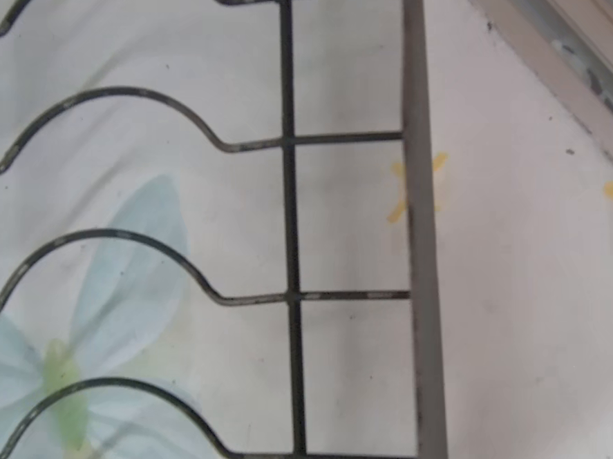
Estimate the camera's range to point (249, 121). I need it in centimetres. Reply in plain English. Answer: The depth at point (249, 121) is 15.4cm.
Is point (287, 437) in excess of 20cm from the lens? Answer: no
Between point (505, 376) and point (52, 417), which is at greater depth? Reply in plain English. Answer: Between point (505, 376) and point (52, 417), the object deeper in the scene is point (52, 417).
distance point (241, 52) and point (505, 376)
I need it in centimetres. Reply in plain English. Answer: Point (241, 52) and point (505, 376) sit about 12.1cm from each other.
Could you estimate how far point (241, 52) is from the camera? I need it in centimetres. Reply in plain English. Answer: Point (241, 52) is at a depth of 15.8cm.
